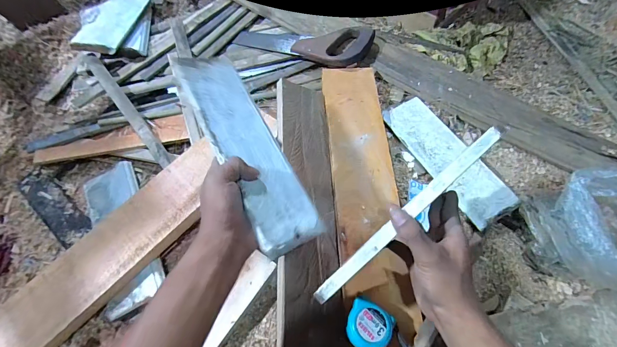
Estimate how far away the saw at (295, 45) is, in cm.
63.6
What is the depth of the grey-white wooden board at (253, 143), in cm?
35.5
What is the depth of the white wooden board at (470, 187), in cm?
53.5
